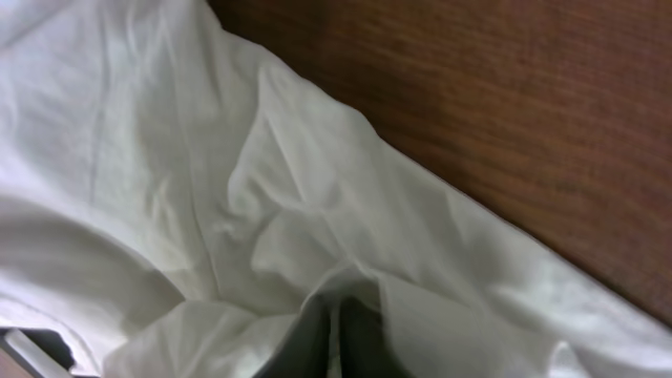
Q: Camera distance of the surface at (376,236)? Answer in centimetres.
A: 11.8
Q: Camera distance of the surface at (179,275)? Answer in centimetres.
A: 12.1
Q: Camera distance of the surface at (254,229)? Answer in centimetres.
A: 12.4
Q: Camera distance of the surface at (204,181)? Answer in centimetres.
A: 12.1
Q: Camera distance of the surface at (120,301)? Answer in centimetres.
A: 12.0
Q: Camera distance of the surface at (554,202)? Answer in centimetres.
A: 12.4
